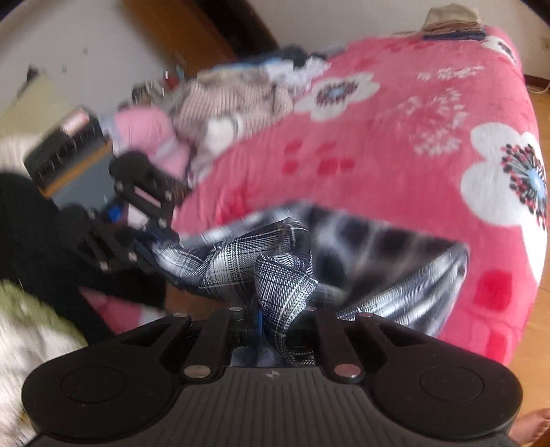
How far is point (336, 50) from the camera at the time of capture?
81.5cm

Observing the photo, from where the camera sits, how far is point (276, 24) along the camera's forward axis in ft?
5.595

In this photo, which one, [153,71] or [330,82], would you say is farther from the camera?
[153,71]

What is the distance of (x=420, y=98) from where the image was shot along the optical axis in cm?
40.2

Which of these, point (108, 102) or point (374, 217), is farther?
point (108, 102)

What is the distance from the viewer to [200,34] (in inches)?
78.94

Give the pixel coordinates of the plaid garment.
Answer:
(378, 254)

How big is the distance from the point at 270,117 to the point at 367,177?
0.420 metres

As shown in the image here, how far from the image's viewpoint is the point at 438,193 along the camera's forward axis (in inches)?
11.07

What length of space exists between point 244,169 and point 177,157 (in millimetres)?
279

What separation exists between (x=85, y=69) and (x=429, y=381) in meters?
2.922

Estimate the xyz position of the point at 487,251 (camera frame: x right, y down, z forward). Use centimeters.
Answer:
(23.5, 1.5, 20.8)

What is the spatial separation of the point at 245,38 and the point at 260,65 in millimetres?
2282

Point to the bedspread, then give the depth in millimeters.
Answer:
(395, 154), 362 millimeters

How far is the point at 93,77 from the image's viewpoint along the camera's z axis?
5.460 ft

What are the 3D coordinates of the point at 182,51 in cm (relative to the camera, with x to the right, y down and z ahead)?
(-89.3, -183.4, 191.7)

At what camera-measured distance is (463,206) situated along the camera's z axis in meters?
0.250

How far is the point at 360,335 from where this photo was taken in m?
0.078

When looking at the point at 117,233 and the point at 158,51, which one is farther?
the point at 158,51
